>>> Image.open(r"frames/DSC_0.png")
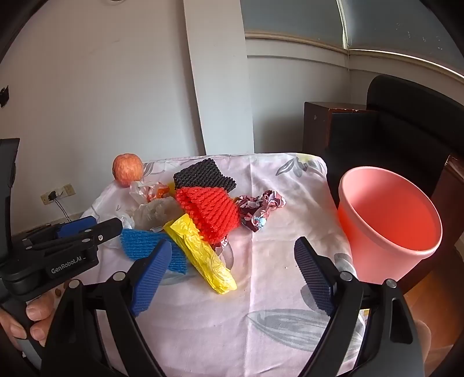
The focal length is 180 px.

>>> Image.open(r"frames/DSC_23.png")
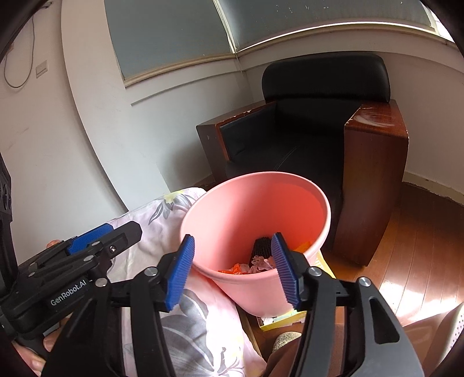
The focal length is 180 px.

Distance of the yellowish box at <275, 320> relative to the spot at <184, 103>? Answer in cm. 128.4 cm.
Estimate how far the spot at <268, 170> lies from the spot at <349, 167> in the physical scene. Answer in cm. 31.6 cm.
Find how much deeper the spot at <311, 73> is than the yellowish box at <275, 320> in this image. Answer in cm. 46.1 cm.
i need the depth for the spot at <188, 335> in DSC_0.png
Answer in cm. 13.3 cm.
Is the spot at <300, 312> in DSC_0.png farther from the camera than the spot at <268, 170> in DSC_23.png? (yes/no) No.
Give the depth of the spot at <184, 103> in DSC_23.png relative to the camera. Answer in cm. 112.0 cm.
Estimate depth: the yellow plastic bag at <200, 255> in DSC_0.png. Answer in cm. 16.2 cm.
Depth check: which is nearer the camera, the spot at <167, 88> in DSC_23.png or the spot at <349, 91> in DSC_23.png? The spot at <349, 91> in DSC_23.png.
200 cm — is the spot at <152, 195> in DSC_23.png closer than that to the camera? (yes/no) Yes.
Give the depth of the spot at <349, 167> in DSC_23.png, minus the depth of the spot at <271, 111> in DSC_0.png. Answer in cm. -72.5 cm.
